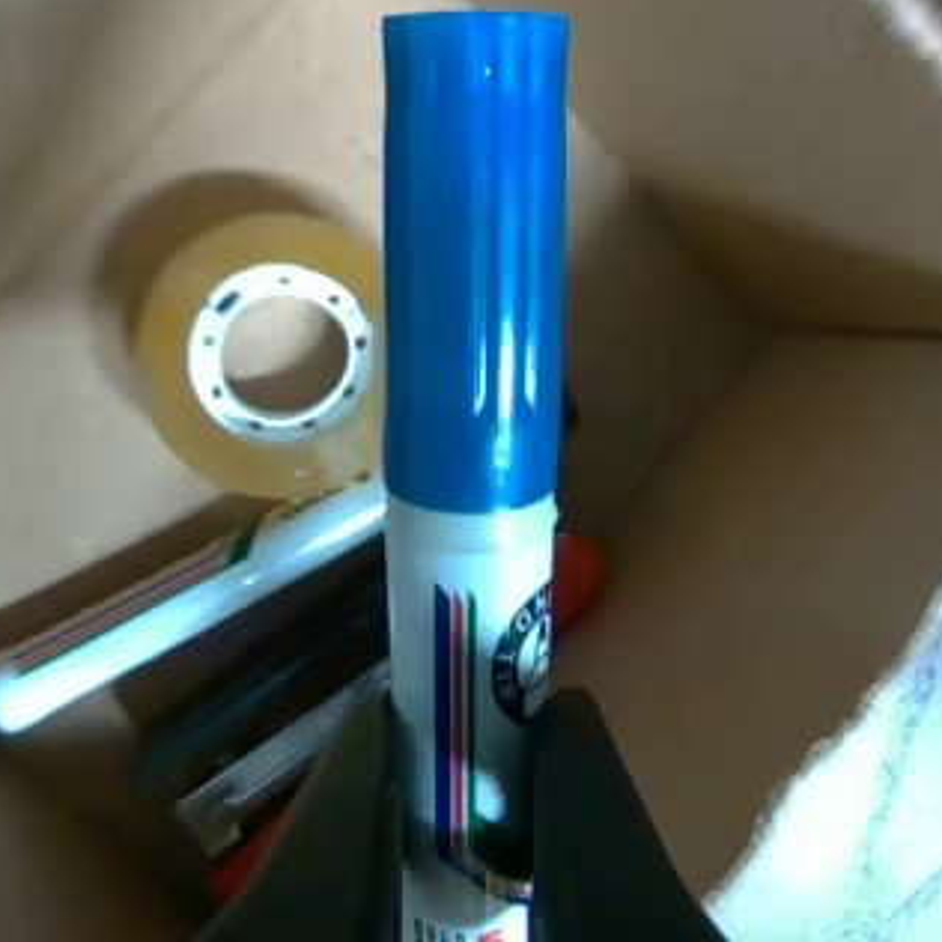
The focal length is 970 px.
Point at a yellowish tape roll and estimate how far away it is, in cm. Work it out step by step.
Pixel: (275, 451)
Opposite edges: (257, 216), (257, 493)
Apparent size = 493 − 216 = 277 px
Actual size ≈ 5.3 cm
Depth = focal length × actual size / apparent size = 970 × 5.3 / 277 = 18.6 cm
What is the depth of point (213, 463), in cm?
18.6
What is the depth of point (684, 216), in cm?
20.5
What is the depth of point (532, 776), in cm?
7.9
